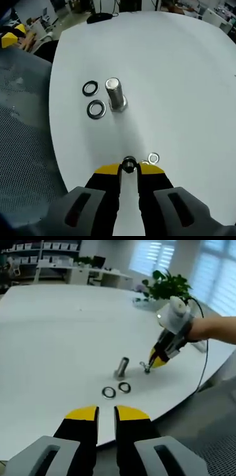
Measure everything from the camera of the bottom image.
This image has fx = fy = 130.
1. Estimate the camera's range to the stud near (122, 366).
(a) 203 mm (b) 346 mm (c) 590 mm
(b)
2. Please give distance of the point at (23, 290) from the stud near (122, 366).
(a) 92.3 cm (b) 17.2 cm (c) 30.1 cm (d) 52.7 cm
(a)
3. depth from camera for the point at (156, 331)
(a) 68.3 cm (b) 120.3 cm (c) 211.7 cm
(a)
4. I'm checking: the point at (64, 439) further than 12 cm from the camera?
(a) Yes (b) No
(b)
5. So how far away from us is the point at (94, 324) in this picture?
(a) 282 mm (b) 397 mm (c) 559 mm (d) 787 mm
(c)
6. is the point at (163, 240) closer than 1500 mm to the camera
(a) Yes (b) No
(b)
